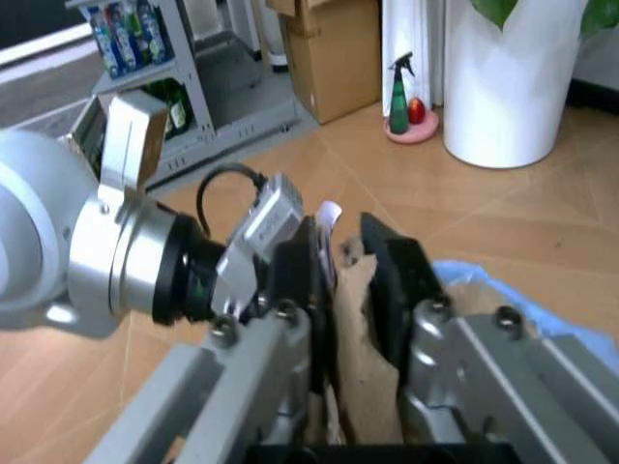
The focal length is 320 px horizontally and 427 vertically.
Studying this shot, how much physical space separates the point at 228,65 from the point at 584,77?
7.335 ft

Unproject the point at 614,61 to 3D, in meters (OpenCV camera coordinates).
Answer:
(1.042, -0.435, 1.048)

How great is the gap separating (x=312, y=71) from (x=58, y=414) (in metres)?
1.272

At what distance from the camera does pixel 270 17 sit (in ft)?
6.681

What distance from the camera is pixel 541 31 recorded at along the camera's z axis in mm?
809

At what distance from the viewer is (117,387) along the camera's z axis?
0.784 m

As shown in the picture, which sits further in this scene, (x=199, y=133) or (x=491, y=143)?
(x=199, y=133)

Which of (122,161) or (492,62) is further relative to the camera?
(492,62)

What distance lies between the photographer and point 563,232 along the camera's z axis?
79.9 cm

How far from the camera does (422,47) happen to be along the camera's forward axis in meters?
1.211

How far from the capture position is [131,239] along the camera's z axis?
22.3cm

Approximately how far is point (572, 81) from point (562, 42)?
1.513ft

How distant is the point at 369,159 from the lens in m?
1.228

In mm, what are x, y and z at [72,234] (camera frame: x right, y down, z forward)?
(-162, 1, 213)

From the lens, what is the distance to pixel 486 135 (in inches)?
38.89

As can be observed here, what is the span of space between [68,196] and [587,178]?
3.972 ft

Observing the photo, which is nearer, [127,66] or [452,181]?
[452,181]
